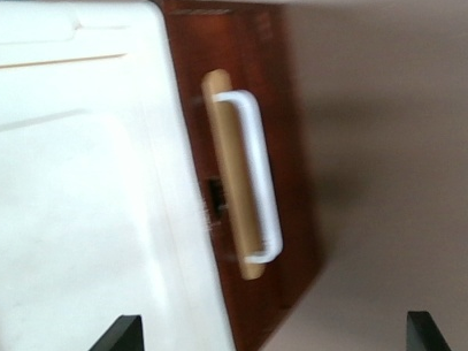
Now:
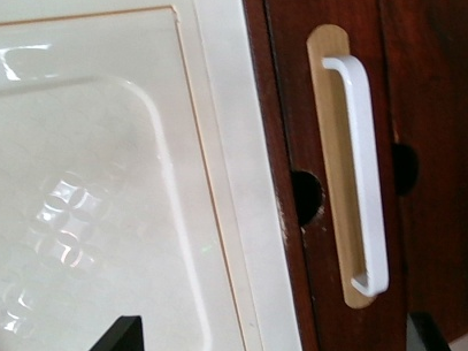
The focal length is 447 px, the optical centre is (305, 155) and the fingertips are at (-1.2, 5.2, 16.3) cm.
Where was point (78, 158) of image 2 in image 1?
[70, 179]
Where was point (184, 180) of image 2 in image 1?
[145, 192]
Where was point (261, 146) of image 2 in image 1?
[190, 159]
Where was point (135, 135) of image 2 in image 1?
[109, 158]
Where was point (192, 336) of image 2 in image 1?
[159, 324]
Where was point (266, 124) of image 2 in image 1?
[191, 142]
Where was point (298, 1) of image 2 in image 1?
[199, 53]
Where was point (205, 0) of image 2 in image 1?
[147, 51]
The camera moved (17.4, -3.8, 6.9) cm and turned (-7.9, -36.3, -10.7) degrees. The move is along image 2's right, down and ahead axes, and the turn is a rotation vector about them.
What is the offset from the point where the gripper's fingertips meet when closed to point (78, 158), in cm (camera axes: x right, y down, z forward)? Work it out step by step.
Same point in image 1: (70, 179)
Lens distortion: small
Without the rotation = (70, 179) rotated by (7.9, 36.3, 10.7) degrees = (376, 102)
Shift in x = 376 − 78 = 298 px
Pixels from centre = 376 − 305 = 71 px
Depth = (focal length × move right − pixels from centre × move ahead) / shift = (447 × 17.4 − 71 × 6.9) / 298 = (7777.8 − 489.9) / 298 = 7287.9 / 298 = 24.5 cm
Right of the camera = (x − centre x) × depth / focal length = (78 − 305) × 24.5 / 447 = -12.4 cm
Down from the camera = (y − centre y) × depth / focal length = (158 − 155) × 24.5 / 447 = 0.2 cm
Offset = (right, down, depth) − fingertips = (-12.4, 0.2, 24.5) − (-1.2, 5.2, 16.3) = (-11.2, -5.0, 8.2) cm
Between the fingers? no
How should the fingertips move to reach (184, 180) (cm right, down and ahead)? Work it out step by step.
Same point in image 1: (145, 192)
Lens distortion: small
Without the rotation = (145, 192) rotated by (7.9, 36.3, 10.7) degrees = (439, 126)
Shift in x = 439 − 184 = 255 px
Pixels from centre = 439 − 305 = 134 px
Depth = (focal length × move right − pixels from centre × move ahead) / shift = (447 × 17.4 − 134 × 6.9) / 255 = (7777.8 − 924.6) / 255 = 6853.2 / 255 = 26.9 cm
Right of the camera = (x − centre x) × depth / focal length = (184 − 305) × 26.9 / 447 = -7.3 cm
Down from the camera = (y − centre y) × depth / focal length = (180 − 155) × 26.9 / 447 = 1.5 cm
Offset = (right, down, depth) − fingertips = (-7.3, 1.5, 26.9) − (-1.2, 5.2, 16.3) = (-6.1, -3.7, 10.6) cm
Between the fingers? no
